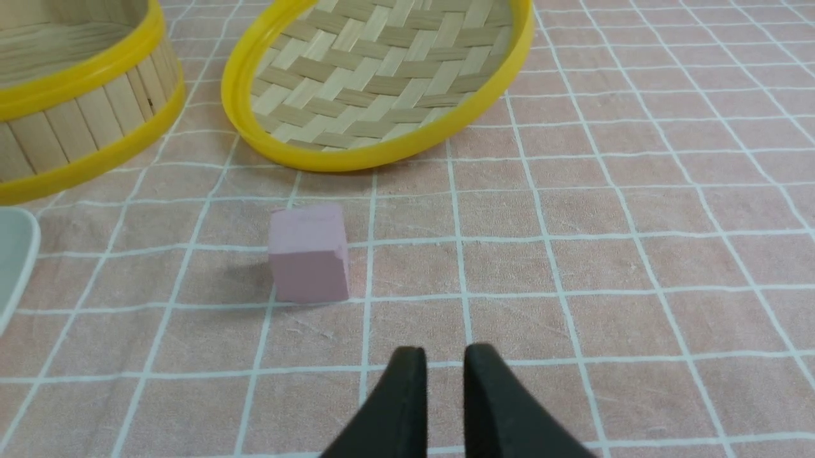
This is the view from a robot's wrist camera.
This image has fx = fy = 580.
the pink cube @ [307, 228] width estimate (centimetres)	3.6
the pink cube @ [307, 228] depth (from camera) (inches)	10.9
